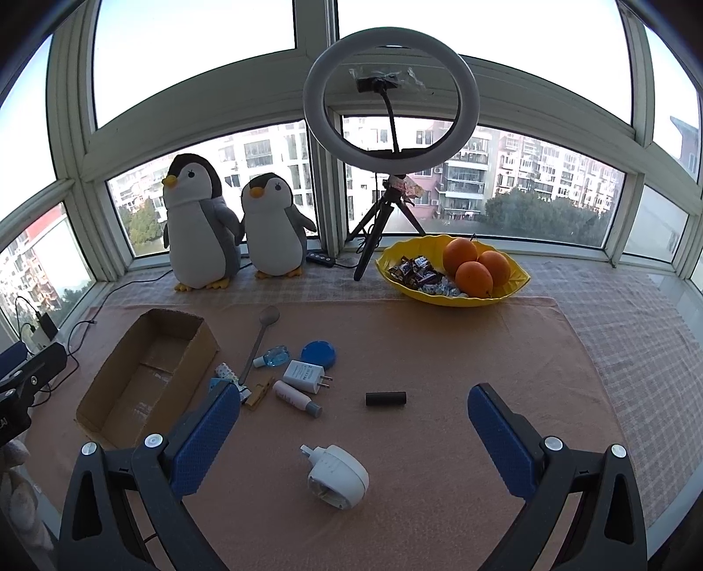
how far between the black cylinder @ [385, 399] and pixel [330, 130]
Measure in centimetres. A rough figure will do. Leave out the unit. 39
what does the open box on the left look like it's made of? it looks like it's made of brown cardboard.
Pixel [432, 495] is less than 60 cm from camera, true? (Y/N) Y
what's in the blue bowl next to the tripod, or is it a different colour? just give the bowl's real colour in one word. yellow
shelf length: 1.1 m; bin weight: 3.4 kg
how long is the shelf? the shelf is 1.1 m long.
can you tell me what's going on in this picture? a robot gripper is over a cloth-covered surface by some windows, with small items, an open box, two penguin toys, a ring light and a bowl of fruit and wrapped sweets.
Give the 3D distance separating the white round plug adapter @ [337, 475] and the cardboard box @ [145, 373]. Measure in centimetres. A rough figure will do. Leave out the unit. 38
